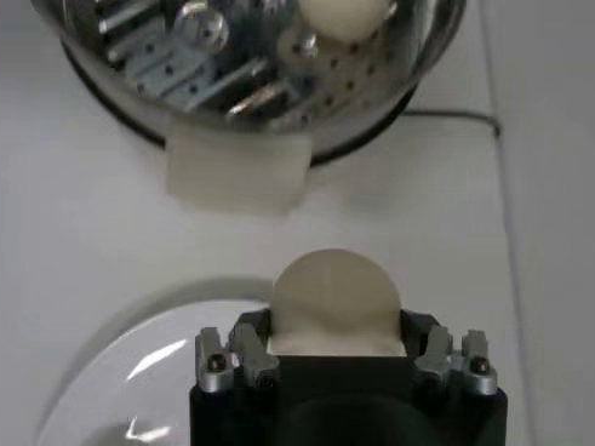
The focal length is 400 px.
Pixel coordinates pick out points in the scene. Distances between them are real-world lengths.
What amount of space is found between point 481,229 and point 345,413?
18.24 inches

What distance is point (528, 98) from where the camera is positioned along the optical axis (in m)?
0.442

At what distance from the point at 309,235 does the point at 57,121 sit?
321mm

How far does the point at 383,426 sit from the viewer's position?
4.81 inches

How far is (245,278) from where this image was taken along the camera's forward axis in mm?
457

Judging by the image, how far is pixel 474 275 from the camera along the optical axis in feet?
1.658

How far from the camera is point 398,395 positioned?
0.139 metres

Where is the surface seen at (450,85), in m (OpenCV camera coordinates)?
(0.228, -0.205, 0.581)

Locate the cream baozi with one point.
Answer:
(333, 291)

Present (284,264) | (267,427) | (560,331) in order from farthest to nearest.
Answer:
1. (284,264)
2. (560,331)
3. (267,427)

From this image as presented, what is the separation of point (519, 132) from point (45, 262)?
55.0cm

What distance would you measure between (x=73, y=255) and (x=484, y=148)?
54.0 centimetres

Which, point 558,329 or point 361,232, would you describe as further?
point 361,232

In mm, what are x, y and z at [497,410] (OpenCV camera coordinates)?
(71, 66, 136)

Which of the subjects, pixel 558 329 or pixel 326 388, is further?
pixel 558 329

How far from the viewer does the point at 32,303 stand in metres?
0.417

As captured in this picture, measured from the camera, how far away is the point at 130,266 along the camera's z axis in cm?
44.1

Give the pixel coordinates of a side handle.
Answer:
(236, 170)

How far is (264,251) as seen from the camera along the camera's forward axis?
46.9cm
